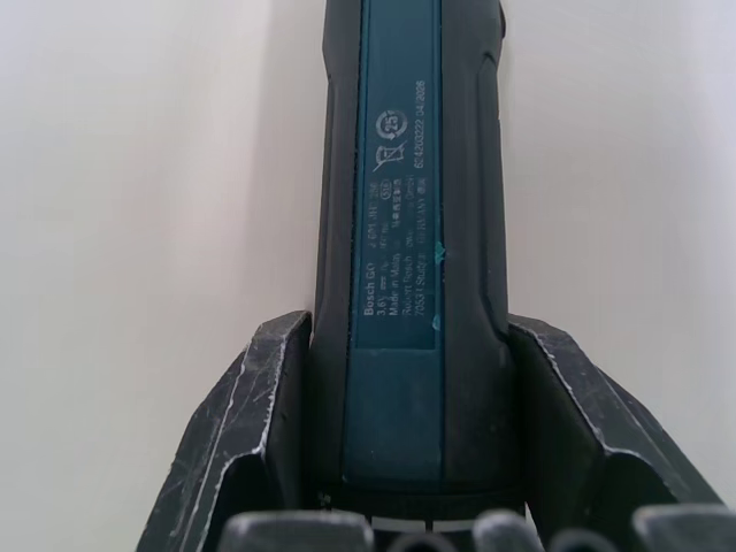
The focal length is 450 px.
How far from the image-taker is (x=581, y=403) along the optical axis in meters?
0.06

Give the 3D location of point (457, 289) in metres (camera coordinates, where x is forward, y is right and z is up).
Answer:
(0.075, 0.015, -0.003)

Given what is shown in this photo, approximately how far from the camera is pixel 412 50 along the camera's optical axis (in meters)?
0.09

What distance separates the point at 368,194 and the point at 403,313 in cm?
2.2

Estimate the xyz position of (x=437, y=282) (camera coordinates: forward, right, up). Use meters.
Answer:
(0.075, 0.011, -0.002)

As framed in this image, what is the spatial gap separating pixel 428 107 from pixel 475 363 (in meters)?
0.05

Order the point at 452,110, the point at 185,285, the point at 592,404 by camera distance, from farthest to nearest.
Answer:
1. the point at 185,285
2. the point at 452,110
3. the point at 592,404

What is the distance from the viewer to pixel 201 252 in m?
0.11

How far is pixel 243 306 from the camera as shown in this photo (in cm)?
10.5

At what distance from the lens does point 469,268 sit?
7.6 centimetres

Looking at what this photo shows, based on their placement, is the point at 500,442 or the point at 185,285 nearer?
the point at 500,442

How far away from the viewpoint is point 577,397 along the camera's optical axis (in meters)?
0.06

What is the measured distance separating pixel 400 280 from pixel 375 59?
1.72 inches

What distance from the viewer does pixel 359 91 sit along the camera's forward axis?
0.09 m

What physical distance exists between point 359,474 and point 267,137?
0.09 metres

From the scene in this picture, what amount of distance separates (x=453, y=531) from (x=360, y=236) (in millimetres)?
49

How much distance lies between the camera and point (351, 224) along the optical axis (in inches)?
3.14

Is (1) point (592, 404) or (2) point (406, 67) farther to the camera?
(2) point (406, 67)

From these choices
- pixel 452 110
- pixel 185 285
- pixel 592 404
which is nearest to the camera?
pixel 592 404

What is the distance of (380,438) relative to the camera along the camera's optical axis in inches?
2.80

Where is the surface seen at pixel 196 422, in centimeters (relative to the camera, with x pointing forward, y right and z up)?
(6.3, -2.4, -2.1)

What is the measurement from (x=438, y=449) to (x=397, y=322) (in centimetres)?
2.1

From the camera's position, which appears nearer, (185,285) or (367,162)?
(367,162)
